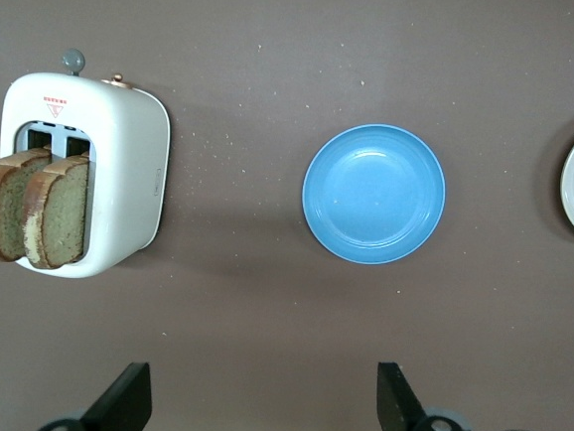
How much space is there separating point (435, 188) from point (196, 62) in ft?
1.238

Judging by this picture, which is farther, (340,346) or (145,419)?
(340,346)

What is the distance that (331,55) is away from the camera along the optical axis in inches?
20.81

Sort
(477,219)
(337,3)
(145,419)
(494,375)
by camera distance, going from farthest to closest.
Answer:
(494,375) > (477,219) > (337,3) > (145,419)

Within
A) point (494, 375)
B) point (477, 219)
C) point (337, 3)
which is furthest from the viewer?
point (494, 375)

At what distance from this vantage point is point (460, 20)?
0.514 meters

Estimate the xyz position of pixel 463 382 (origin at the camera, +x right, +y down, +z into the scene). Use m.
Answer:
(0.288, 0.274, 0.616)

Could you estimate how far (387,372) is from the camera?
143mm

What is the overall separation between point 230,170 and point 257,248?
0.124m

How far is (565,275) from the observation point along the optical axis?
22.63 inches

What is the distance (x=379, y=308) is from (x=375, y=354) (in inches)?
3.13

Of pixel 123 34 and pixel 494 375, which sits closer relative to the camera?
pixel 123 34

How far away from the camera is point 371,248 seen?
0.565 meters

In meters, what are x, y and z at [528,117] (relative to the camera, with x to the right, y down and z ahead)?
(0.337, -0.136, 0.534)

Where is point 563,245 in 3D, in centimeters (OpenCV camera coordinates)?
(41.3, 4.5, 56.6)

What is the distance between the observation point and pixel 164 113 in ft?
1.753

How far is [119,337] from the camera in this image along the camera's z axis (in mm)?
624

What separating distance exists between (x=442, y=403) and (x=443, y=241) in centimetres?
27.8

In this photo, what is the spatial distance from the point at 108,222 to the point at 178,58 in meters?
0.257

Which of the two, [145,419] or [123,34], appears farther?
[123,34]

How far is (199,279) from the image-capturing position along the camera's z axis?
59.9 cm

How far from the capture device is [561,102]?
20.79 inches

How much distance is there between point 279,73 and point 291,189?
0.528 ft
